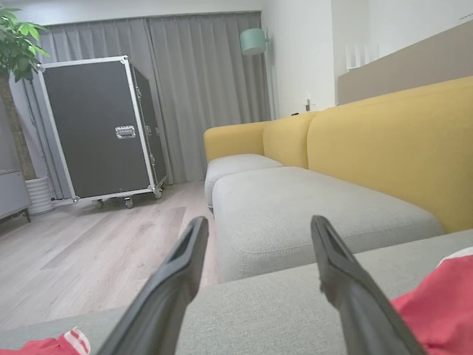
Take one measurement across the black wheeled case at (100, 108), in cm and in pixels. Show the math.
Real span ≈ 116.6 cm
Edges: (90, 59), (119, 197)
Span in pixels = √((119 - 90)² + (197 - 59)²) = 141 px
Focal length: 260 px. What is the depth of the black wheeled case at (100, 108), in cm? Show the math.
Distance = focal length · real span / span in pixels = 260 · 116.6 / 141 = 215.0 cm
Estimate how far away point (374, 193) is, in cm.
86.2
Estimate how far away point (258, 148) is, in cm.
277.7
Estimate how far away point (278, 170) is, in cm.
142.4
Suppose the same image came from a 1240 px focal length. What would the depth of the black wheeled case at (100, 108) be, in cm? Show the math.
Distance = focal length · real span / span in pixels = 1240 · 116.6 / 141 = 1025.4 cm
